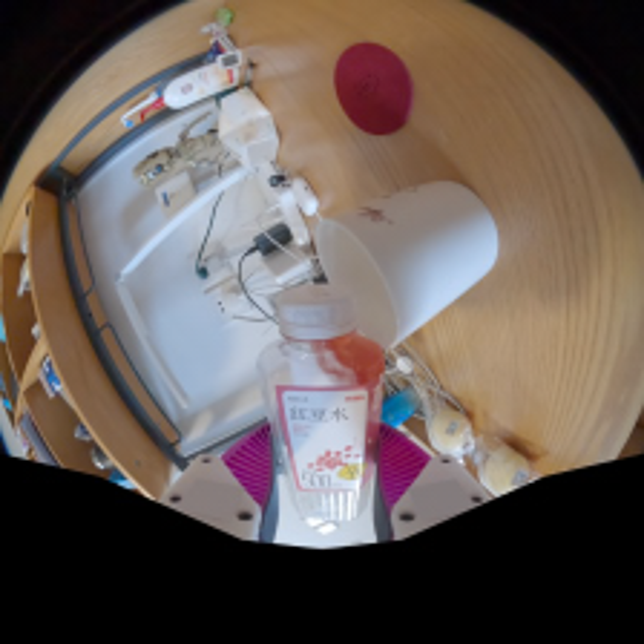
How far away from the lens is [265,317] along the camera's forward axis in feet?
1.784

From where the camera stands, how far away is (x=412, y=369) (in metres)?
0.321

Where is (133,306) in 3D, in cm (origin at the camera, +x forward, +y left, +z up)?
(40.0, 38.2, 3.0)

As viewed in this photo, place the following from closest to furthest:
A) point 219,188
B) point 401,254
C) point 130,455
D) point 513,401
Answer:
point 401,254, point 513,401, point 130,455, point 219,188

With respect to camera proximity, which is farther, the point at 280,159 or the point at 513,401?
the point at 280,159

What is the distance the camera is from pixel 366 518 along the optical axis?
77.5cm

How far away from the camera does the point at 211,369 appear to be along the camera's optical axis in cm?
53.2

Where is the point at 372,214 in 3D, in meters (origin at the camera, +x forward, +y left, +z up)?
(0.105, -0.022, 0.048)

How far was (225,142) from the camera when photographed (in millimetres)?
300

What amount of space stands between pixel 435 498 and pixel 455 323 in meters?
0.164

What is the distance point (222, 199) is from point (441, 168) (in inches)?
19.42

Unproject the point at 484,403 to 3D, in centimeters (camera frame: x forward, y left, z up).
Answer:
(20.1, -16.0, -8.2)

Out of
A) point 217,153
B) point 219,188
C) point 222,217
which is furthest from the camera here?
point 222,217

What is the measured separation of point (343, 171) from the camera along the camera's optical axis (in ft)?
0.744

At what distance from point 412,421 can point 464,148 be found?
381 millimetres

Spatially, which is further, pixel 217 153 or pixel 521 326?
pixel 217 153

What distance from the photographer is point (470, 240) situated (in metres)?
0.108

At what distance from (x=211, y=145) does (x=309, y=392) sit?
0.488 m

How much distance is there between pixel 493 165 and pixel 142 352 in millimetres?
670

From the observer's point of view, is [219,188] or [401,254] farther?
[219,188]

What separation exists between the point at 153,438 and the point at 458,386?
0.553 m

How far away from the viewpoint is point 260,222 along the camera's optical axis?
512 mm

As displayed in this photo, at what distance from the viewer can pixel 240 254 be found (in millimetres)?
509
